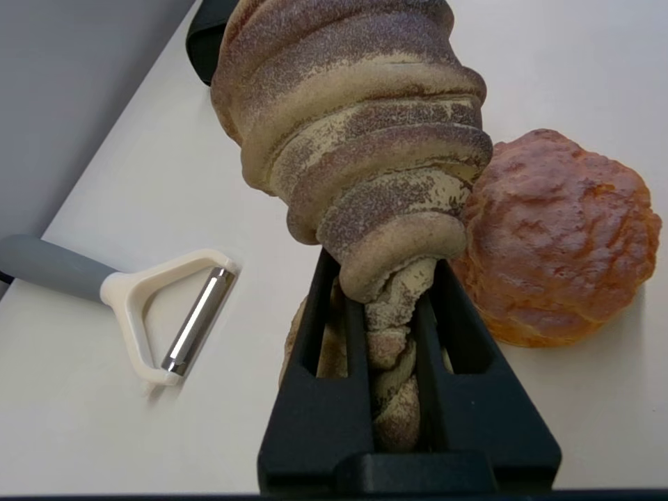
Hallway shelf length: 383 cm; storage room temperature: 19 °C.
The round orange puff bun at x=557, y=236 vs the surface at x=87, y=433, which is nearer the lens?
the round orange puff bun at x=557, y=236
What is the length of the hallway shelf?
The hallway shelf is 383 cm long.
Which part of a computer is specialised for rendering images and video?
The graphics card (GPU)
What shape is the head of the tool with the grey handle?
It is shaped like a Y, with a straight metal blade across the open end.
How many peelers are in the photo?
Just one.
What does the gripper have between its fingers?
A twisted, spiral-ridged bread
